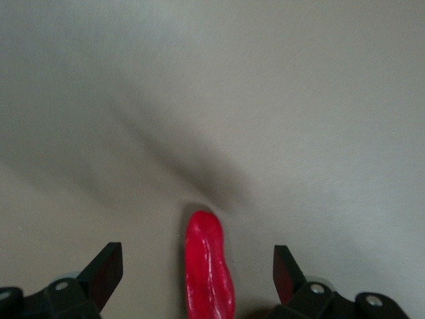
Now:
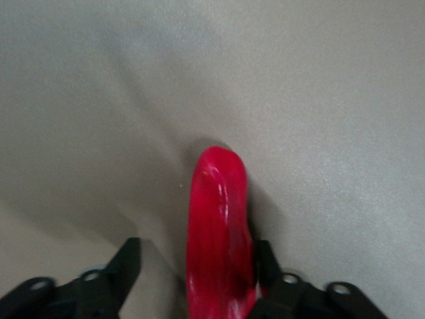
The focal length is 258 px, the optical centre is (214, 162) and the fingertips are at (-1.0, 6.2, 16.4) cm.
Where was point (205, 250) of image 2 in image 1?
[197, 283]
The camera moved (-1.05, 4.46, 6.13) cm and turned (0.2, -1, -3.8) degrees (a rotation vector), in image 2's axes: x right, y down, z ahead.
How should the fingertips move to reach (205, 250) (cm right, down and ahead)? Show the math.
Same point in image 1: (197, 283)
Lens distortion: small
Corrected for the turn = (197, 283) rotated by (-0.2, 1, 3.8) degrees = (193, 283)
Parallax in y = 283 − 250 = 33 px
Pixels from centre = 283 − 162 = 121 px
Depth = (focal length × move down − pixels from centre × move ahead) / parallax = (258 × 4.46 − 121 × 6.13) / 33 = (1150.68 − 741.73) / 33 = 408.95 / 33 = 12.4 cm
Right of the camera = (x − centre x) × depth / focal length = (205 − 214) × 12.4 / 258 = -0.4 cm
Down from the camera = (y − centre y) × depth / focal length = (250 − 162) × 12.4 / 258 = 4.2 cm
Offset = (right, down, depth) − fingertips = (-0.4, 4.2, 12.4) − (-1.0, 6.2, 16.4) = (0.6, -2.0, -4.0) cm
Between the fingers? no
